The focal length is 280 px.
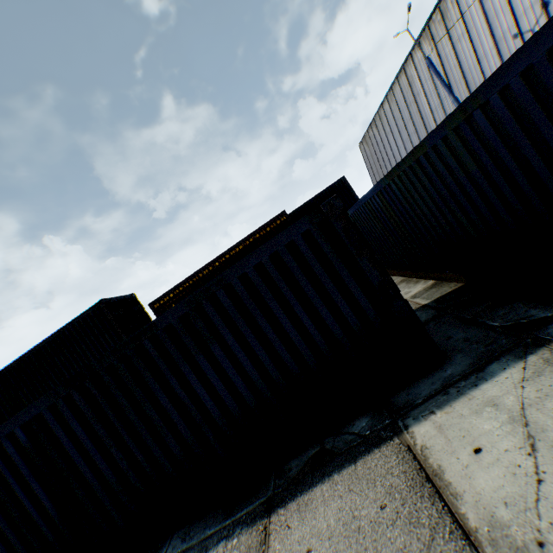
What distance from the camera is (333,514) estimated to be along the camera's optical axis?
3.02m

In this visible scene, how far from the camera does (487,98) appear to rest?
10.6 ft

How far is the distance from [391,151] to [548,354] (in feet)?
112

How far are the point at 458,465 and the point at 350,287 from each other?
2.38m

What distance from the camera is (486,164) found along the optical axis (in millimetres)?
3818

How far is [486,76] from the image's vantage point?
57.0ft

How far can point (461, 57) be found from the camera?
18531 mm

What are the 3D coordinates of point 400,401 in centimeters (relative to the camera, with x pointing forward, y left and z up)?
(398, -178, -180)

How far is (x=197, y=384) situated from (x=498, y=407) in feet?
13.0

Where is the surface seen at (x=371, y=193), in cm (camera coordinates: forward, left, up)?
(776, -265, 234)

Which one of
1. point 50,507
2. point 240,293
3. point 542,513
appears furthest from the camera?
point 50,507

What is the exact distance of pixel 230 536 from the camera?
12.0 ft

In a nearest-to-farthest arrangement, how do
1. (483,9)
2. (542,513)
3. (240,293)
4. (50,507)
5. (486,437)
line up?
1. (542,513)
2. (486,437)
3. (240,293)
4. (50,507)
5. (483,9)

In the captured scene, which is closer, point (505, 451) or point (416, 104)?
point (505, 451)

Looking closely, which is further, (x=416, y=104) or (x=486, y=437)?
(x=416, y=104)

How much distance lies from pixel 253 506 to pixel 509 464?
3189 mm

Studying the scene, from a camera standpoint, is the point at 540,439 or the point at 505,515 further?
the point at 540,439

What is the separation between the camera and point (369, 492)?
2992 mm

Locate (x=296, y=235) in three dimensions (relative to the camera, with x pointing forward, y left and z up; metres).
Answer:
(4.27, -0.31, 0.63)

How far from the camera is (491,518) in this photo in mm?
2154

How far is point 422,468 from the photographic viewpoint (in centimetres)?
286

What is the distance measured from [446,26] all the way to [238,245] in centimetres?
2062

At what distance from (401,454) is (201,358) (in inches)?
118
